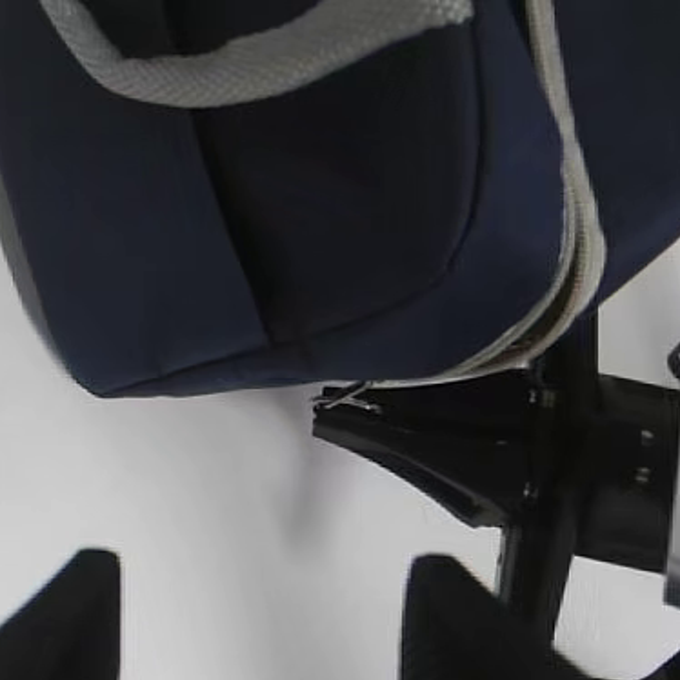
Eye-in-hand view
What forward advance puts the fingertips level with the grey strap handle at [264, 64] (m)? Roughly 0.111 metres ahead of the tips.
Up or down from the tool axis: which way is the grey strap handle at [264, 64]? Move up.
